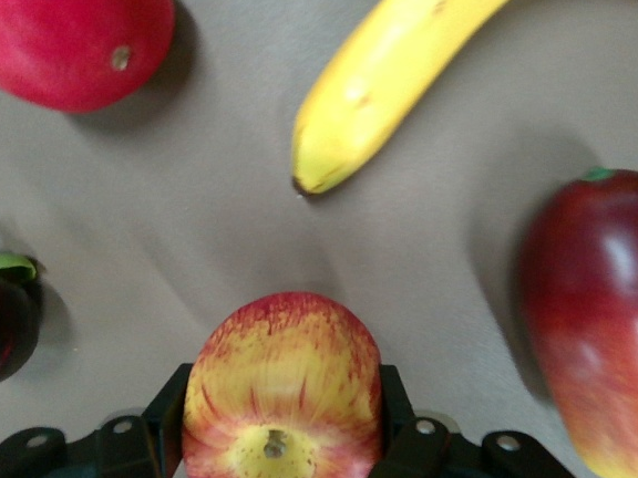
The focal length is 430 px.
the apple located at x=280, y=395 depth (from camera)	0.120m
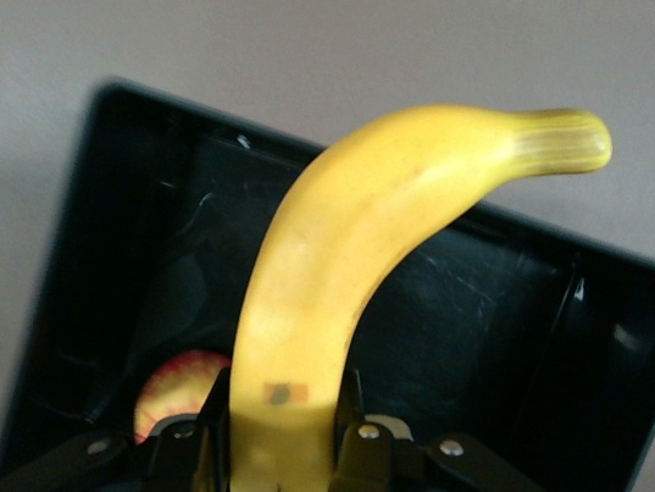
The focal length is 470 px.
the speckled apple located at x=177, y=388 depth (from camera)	0.272m
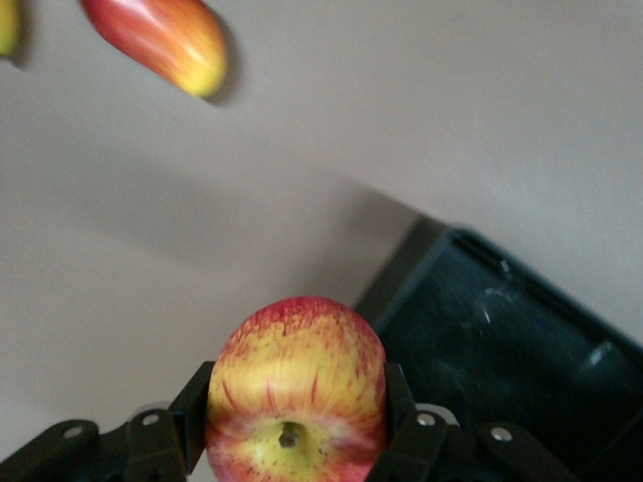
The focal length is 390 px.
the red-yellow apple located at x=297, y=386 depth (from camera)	0.120m
